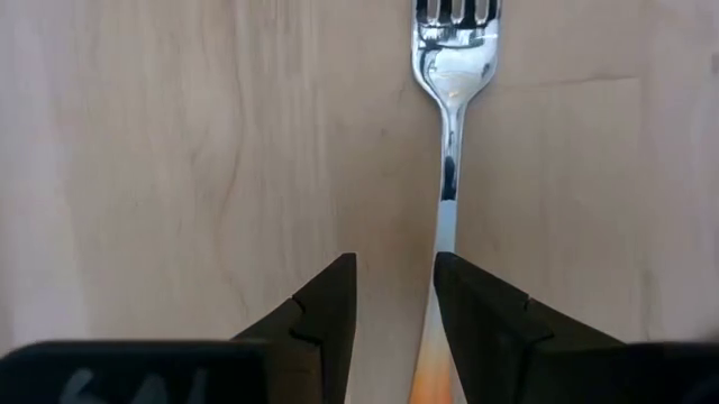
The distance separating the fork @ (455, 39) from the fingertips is 6.9 centimetres.
